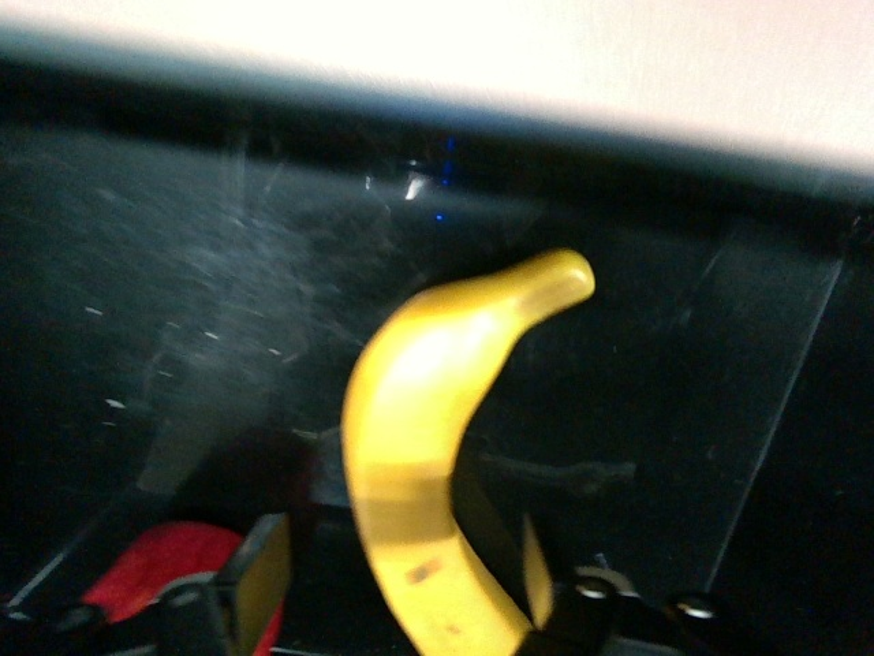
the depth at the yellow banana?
Close to 155mm.
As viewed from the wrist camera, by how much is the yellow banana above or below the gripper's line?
Move 52mm up.
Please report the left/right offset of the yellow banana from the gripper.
6mm to the right or so.
